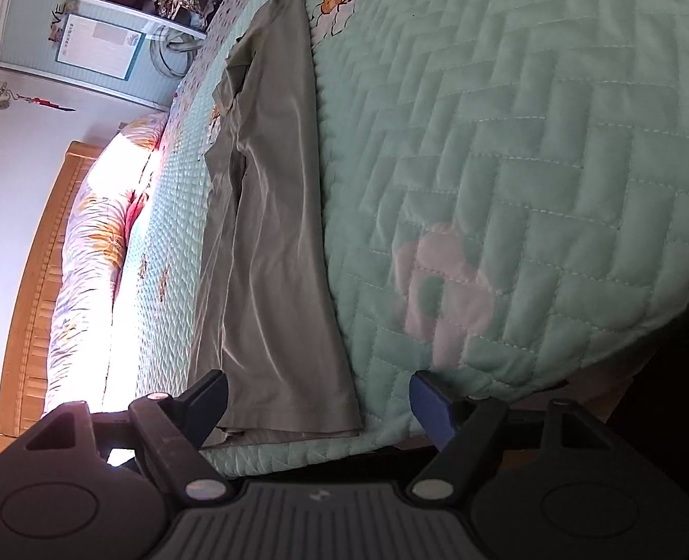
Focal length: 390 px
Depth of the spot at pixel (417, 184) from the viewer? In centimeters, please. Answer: 15.3 cm.
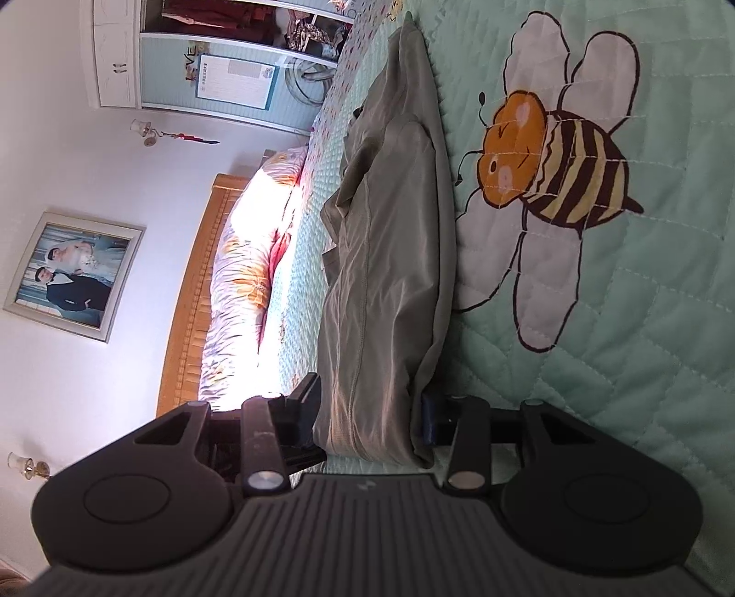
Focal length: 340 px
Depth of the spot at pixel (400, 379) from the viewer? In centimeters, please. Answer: 14.3 cm.
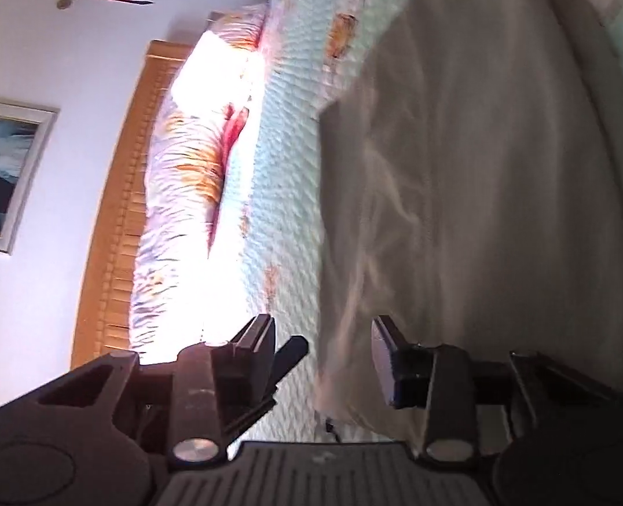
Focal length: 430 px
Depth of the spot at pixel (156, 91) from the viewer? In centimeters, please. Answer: 182.3 cm.
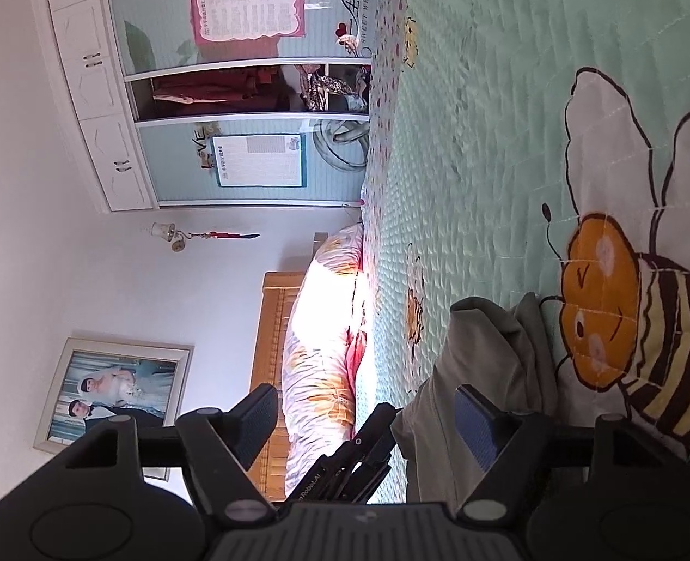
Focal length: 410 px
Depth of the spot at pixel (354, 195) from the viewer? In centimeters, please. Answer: 284.0 cm.
